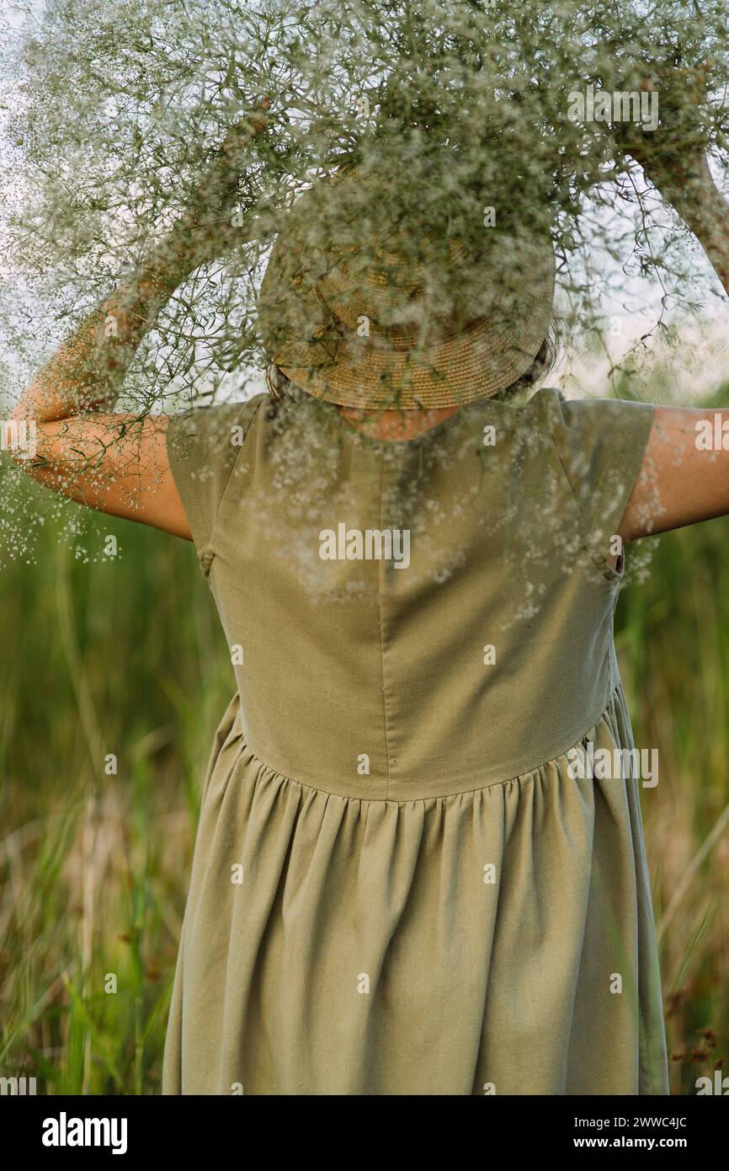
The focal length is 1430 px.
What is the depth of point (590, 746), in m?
1.359
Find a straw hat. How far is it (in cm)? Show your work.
Pixel: (402, 300)
Edge pixels: (263, 284), (550, 316)
Apparent size = sqrt((550 - 263)^2 + (316 - 284)^2) = 289 px
Physical size ≈ 23.4 cm
Depth = focal length * physical size / apparent size = 1430 * 23.4 / 289 = 115.8 cm
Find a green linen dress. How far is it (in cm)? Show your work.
Pixel: (414, 758)
Edge pixels: (408, 441), (420, 1092)
Apparent size = sqrt((420 - 408)^2 + (1092 - 441)^2) = 651 px
Physical size ≈ 59.8 cm
Depth = focal length * physical size / apparent size = 1430 * 59.8 / 651 = 131.4 cm
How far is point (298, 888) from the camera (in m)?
1.344
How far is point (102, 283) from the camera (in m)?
1.199
